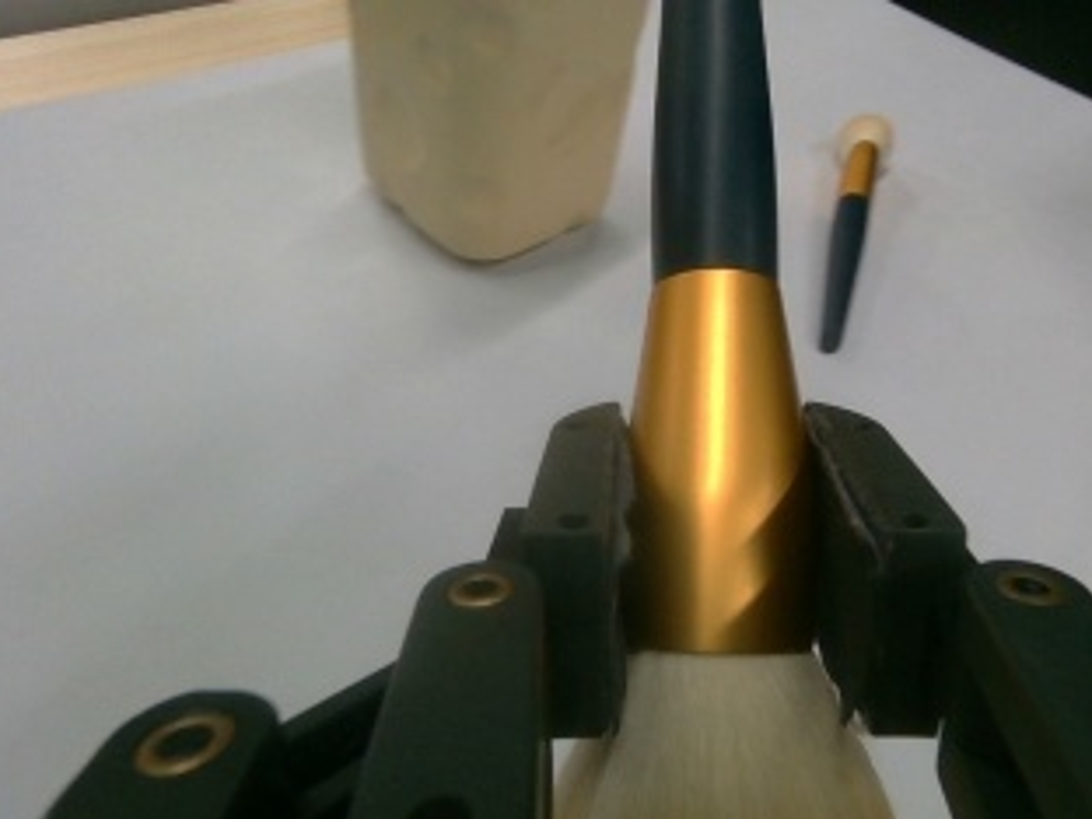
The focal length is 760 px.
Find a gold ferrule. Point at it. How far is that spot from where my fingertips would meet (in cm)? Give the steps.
Where the fingertips would meet: at (706, 471), depth ≈ 11.4 cm
Gold ferrule: at (715, 572), depth ≈ 7.8 cm
Forward = object depth - fingertip depth = 7.8 - 11.4 = -3.6 cm
Right of the fingertips ≈ -0.2 cm
Down from the fingertips ≈ 0.8 cm
Distance = sqrt(forward^2 + right^2 + down^2) = sqrt((-3.6)^2 + (-0.2)^2 + 0.8^2) = 3.7 cm
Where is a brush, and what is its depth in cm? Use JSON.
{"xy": [761, 785], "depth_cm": 7.0}
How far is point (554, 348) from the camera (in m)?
0.28
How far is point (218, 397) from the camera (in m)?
0.23
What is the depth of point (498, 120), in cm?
24.4
